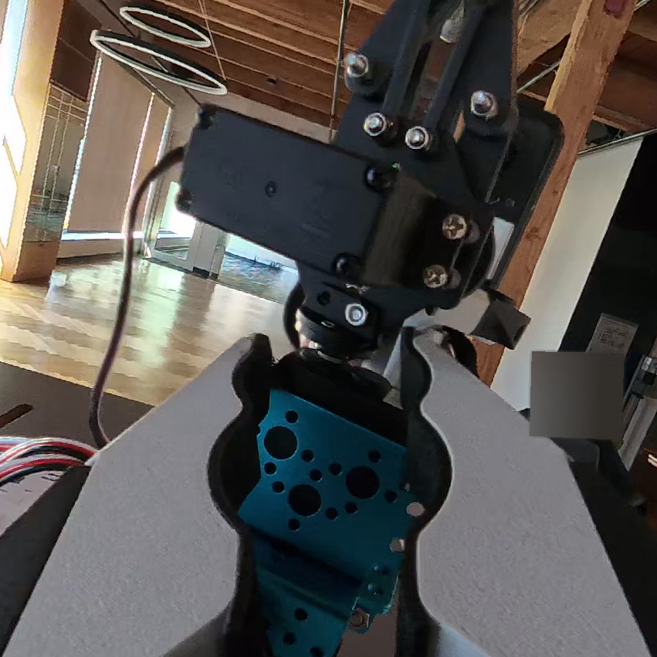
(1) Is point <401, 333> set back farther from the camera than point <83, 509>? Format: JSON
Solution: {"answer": true}
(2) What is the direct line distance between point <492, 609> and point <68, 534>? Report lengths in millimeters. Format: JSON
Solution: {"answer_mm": 55}
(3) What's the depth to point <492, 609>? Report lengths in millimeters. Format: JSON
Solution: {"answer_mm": 68}
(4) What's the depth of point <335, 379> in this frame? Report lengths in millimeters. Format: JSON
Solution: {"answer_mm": 144}
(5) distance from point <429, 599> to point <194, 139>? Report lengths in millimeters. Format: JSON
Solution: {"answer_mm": 98}
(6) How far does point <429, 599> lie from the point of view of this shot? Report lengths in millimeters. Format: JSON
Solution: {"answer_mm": 70}
